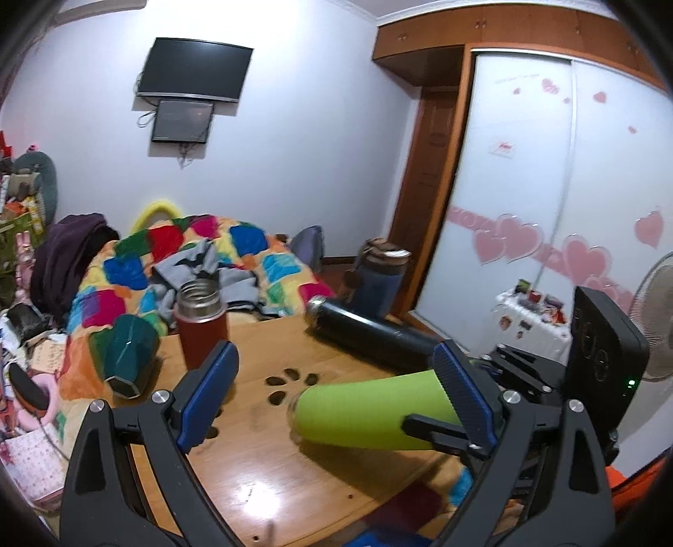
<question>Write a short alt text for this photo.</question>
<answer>Robot grippers work over a table with several flasks in a cluttered bedroom.</answer>
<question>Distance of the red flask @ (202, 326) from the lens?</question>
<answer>0.227 m</answer>
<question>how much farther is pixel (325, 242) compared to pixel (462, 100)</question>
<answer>1.199 m</answer>
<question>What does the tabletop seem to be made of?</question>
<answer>Wood</answer>
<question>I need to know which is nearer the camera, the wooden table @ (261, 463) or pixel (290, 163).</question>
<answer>the wooden table @ (261, 463)</answer>
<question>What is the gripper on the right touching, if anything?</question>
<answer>A green cylindrical flask</answer>
